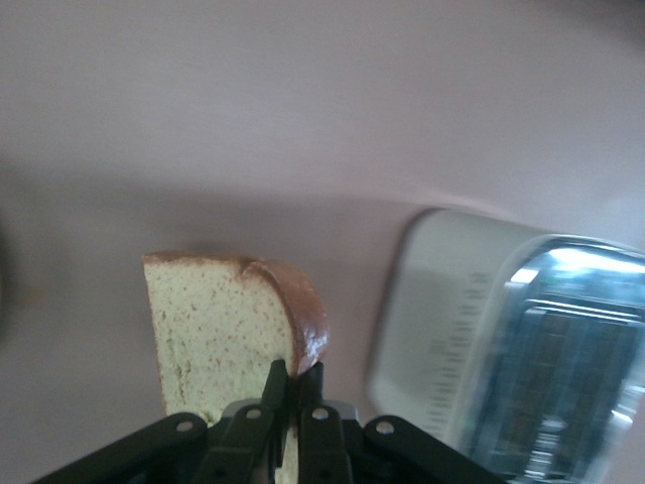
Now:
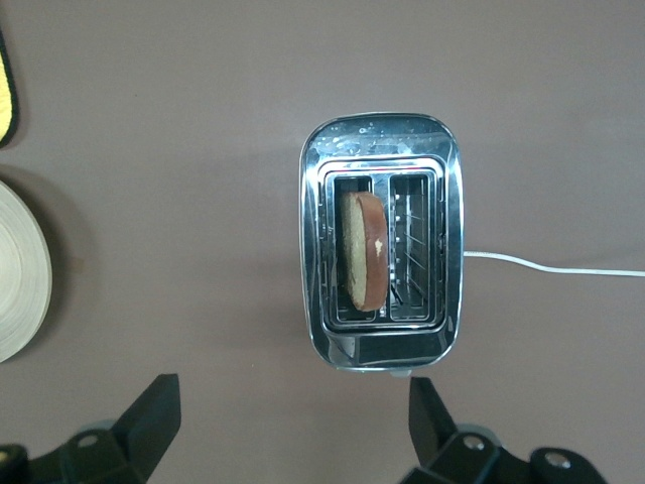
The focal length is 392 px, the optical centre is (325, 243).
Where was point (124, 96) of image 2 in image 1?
[171, 61]
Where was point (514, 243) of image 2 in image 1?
hidden
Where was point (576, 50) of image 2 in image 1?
out of view
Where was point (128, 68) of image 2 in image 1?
[189, 20]
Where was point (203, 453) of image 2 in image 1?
out of view
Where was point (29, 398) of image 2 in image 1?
out of view
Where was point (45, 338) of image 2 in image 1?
out of view
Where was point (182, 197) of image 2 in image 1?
[225, 231]
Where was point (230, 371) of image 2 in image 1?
hidden
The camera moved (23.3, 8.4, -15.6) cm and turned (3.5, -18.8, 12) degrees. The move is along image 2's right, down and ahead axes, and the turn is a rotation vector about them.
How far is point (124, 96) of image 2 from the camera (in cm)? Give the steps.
Match in image 1: (171, 61)
Lens distortion: small
With the camera's turn undone = (171, 61) rotated by (-3.5, 18.8, -12) degrees = (280, 122)
Disparity in x = 280 - 124 = 156 px
Pixels from centre = 280 - 325 = -45 px
Depth = (focal length * move right - pixels from centre * move ahead) / disparity = (392 * 23.3 - (-45) * (-15.6)) / 156 = (9133.6 - 702) / 156 = 8431.6 / 156 = 54.0 cm
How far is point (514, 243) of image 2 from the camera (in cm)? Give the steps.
Match in image 1: hidden, so can't triangulate
Depth by eye ≈ 54.2 cm
